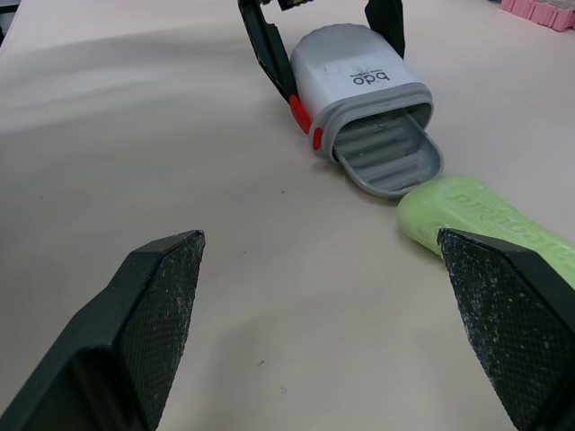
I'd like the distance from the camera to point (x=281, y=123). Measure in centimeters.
Roughly 23.9 centimeters from the viewpoint.
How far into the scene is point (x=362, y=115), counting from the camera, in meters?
0.175 meters, roughly.
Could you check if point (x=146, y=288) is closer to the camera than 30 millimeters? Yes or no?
no
